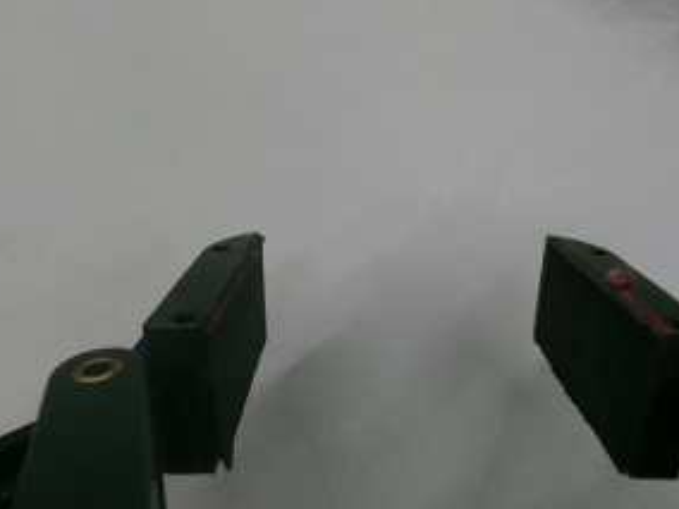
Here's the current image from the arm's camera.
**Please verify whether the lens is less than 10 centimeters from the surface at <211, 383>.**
yes

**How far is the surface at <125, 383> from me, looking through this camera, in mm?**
about 61 millimeters

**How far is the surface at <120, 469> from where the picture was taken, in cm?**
about 4.9 centimeters

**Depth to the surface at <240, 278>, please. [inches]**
about 3.2 inches

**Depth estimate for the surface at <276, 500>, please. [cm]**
about 12.1 centimeters

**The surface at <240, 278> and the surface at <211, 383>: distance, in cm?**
about 1.9 centimeters

